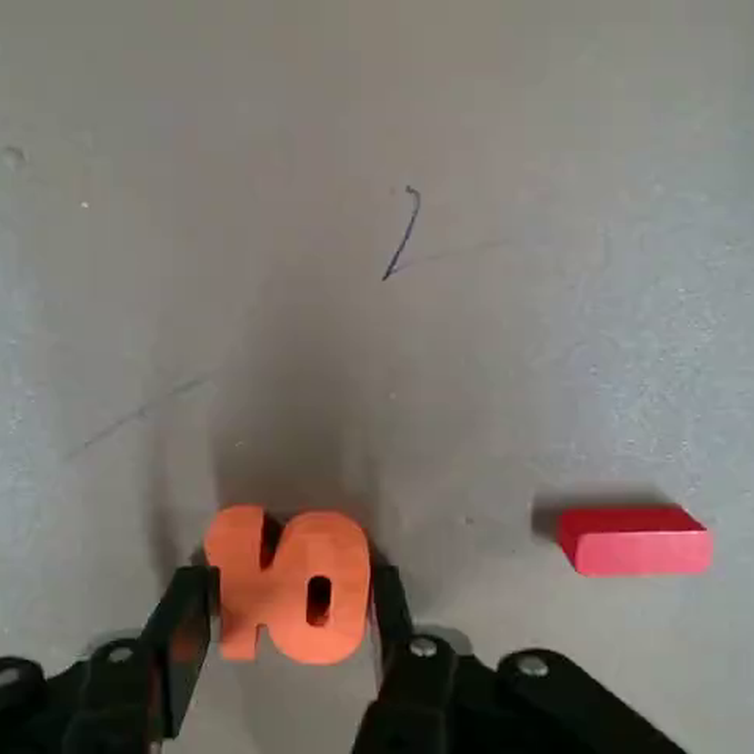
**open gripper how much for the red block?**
0.6 inches

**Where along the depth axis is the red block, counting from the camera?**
5.7 inches

